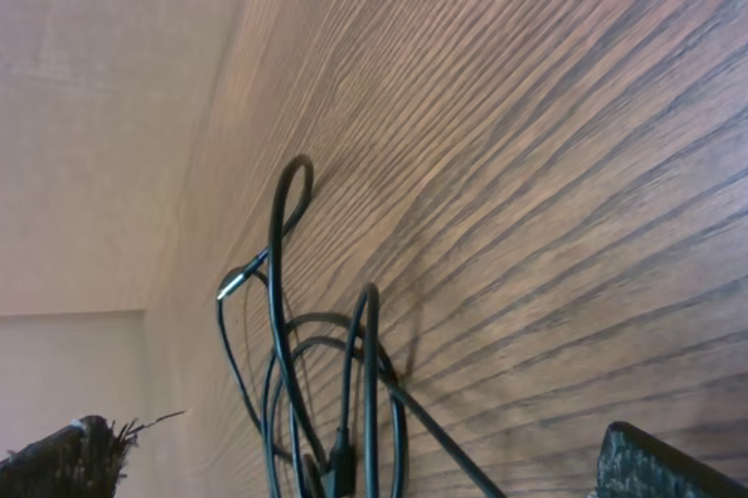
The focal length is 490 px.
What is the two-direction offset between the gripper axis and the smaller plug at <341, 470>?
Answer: Move 13 mm left and 128 mm down.
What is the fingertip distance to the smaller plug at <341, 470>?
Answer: The smaller plug at <341, 470> is 170 mm away.
